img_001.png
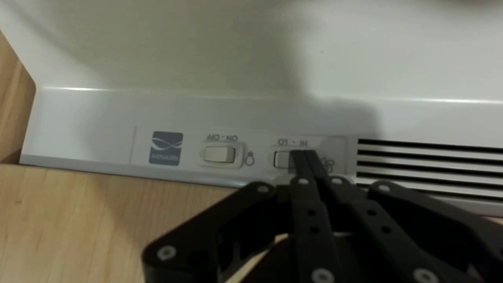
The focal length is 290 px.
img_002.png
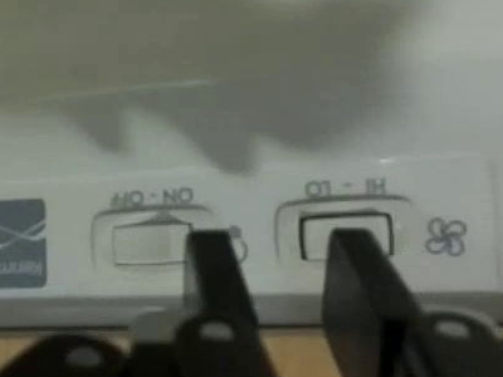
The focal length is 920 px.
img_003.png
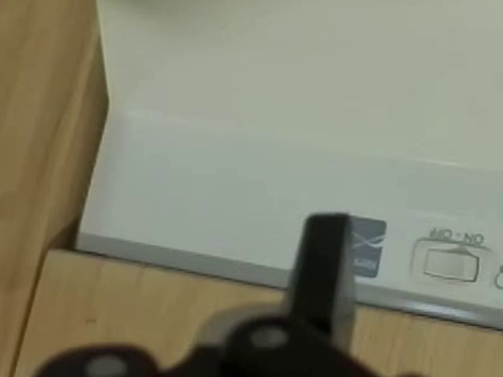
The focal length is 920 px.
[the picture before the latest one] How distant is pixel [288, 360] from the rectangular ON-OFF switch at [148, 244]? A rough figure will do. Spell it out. Four centimetres.
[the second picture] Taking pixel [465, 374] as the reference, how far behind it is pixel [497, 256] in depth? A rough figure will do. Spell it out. Nine centimetres.
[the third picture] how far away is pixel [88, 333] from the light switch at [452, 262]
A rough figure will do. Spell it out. Fifteen centimetres.
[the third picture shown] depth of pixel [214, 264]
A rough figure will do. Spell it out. Thirty-eight centimetres.
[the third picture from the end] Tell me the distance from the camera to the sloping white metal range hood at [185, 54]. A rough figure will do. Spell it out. Seventeen centimetres.
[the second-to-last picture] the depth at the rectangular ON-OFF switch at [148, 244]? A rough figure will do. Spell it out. Twenty-three centimetres.
